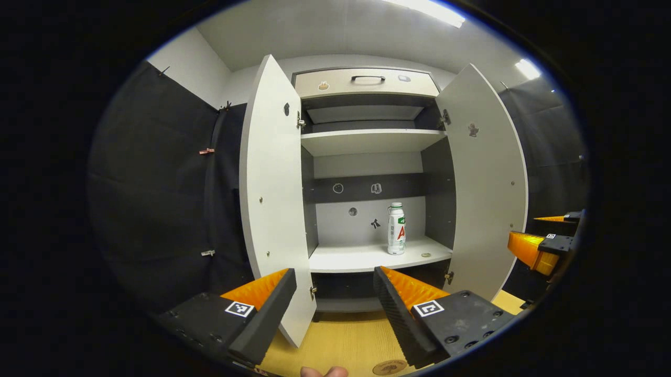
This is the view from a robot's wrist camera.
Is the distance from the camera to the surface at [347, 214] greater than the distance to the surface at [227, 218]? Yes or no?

no

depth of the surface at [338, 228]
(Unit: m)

The camera sees the surface at [338, 228] at a depth of 0.740 meters.

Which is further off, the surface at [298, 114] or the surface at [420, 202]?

For the surface at [298, 114] versus the surface at [420, 202], the deeper object is the surface at [420, 202].

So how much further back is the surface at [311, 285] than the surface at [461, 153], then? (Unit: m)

The offset in depth of the surface at [311, 285] relative to the surface at [461, 153] is 0.083 meters.

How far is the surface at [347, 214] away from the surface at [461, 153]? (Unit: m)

A straight line from the surface at [347, 214] to the surface at [461, 153] would be 0.537 meters long.

